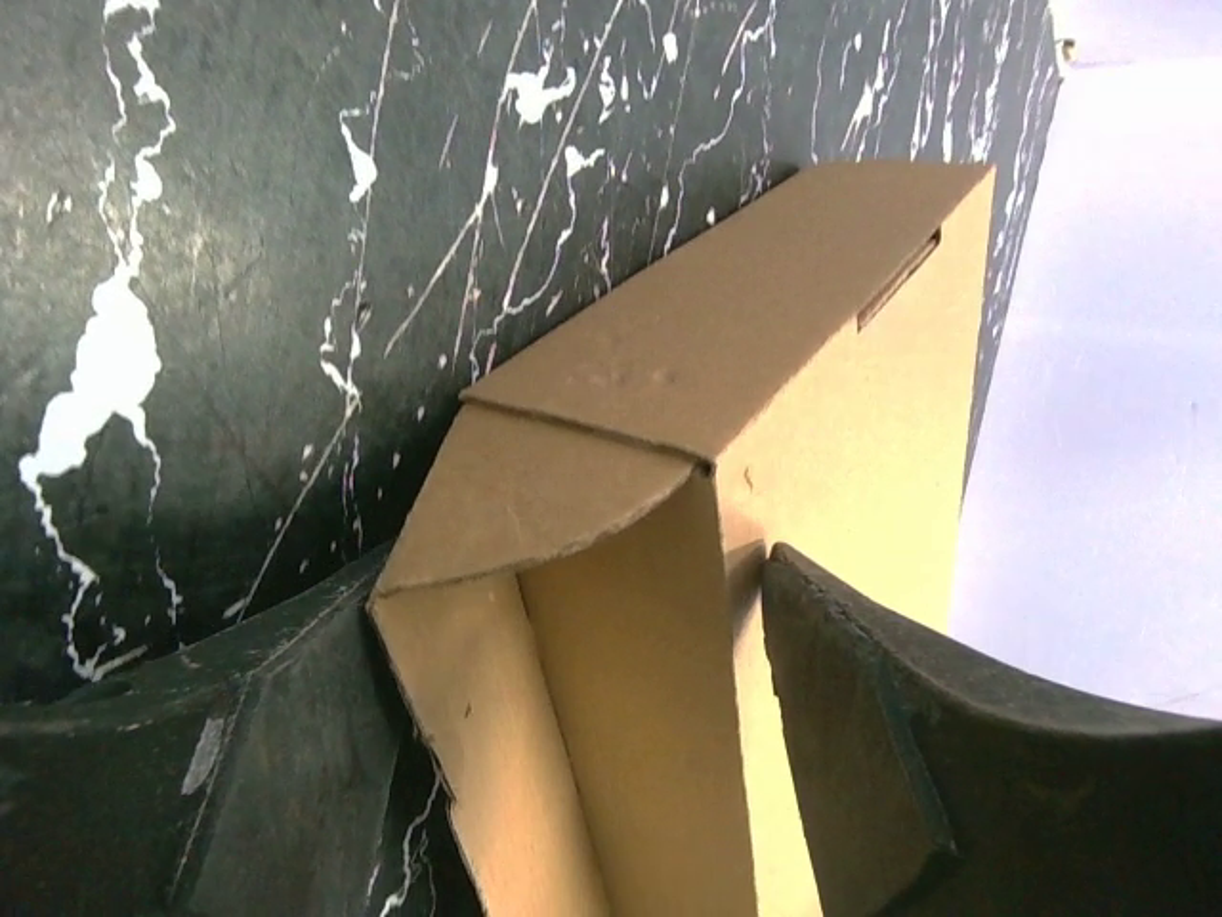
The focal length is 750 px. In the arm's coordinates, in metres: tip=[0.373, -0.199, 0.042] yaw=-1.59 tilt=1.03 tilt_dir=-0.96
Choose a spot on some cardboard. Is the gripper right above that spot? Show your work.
Cardboard: pixel (766, 390)
Going straight down, the gripper lands at: (587, 558)
Gap right in the picture ≈ 0.017 m
Gap up in the picture ≈ 0.034 m
Picture right, in the arm's axes = (cos(yaw), sin(yaw)) = (cos(-1.59), sin(-1.59)) = (-0.019, -1.000)
Picture up, in the arm's axes = (-sin(yaw), cos(yaw)) = (1.000, -0.019)
Move = gap right × picture right + gap up × picture up = 0.017 × (-0.019, -1.000) + 0.034 × (1.000, -0.019) = (0.034, -0.018) m
Goal = tip + move = (0.373, -0.199) + (0.034, -0.018) = (0.407, -0.217) m
Length of the move = √(0.034² + (-0.018)²) = 0.038 m
Lined up (within 0.02 m)? 0.038 ≥ 0.02, so no
